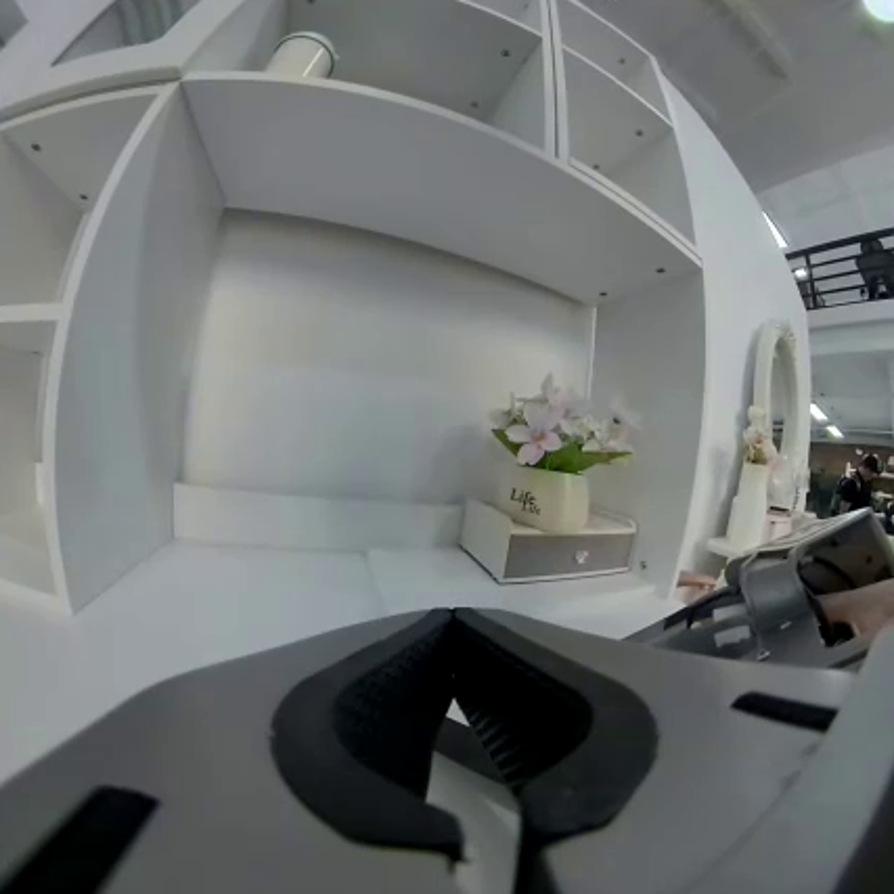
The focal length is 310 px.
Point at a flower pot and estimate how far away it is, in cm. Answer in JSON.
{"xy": [547, 501], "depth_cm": 37.9}
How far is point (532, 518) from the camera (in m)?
0.39
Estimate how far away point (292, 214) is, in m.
0.38
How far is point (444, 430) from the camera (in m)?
0.51
